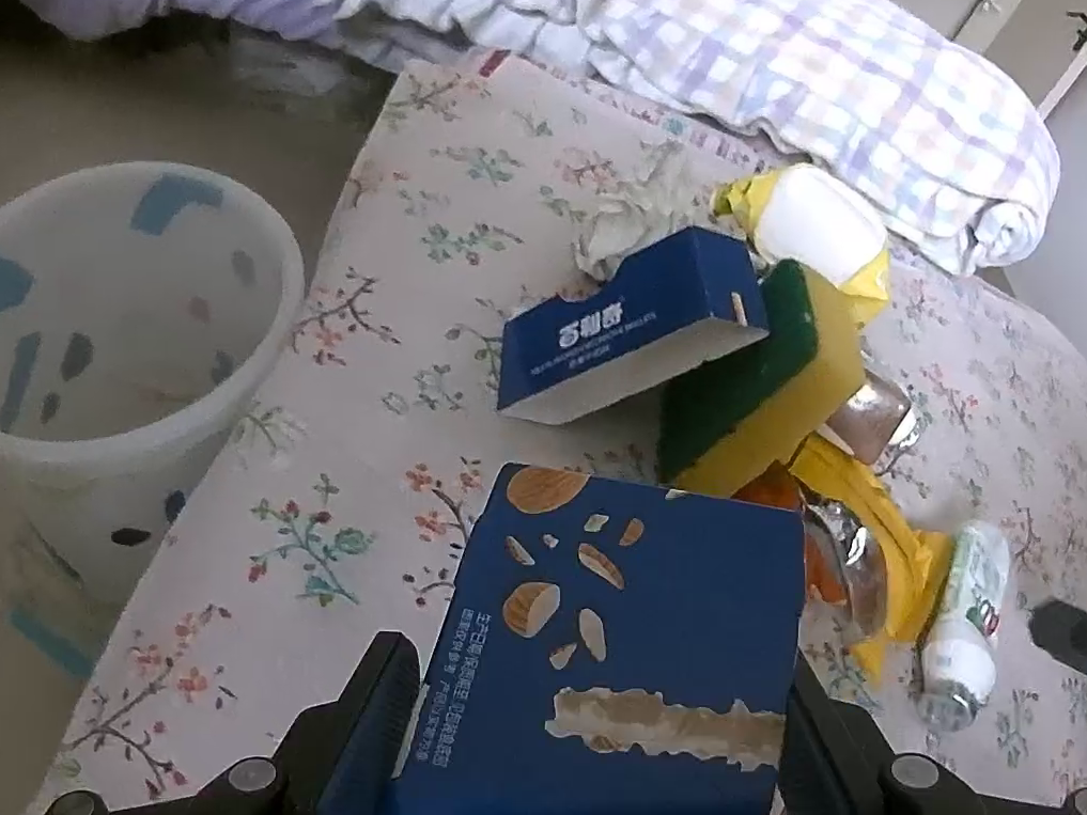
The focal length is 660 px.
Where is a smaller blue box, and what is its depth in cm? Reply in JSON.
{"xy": [630, 328], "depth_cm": 22.1}
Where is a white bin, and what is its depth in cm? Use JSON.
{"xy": [106, 333], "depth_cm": 31.6}
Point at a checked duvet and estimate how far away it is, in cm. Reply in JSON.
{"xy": [715, 34], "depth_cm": 43.1}
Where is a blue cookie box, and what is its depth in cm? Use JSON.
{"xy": [608, 718], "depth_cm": 8.6}
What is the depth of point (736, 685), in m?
0.088
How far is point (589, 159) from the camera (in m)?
0.385
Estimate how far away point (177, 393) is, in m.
0.371
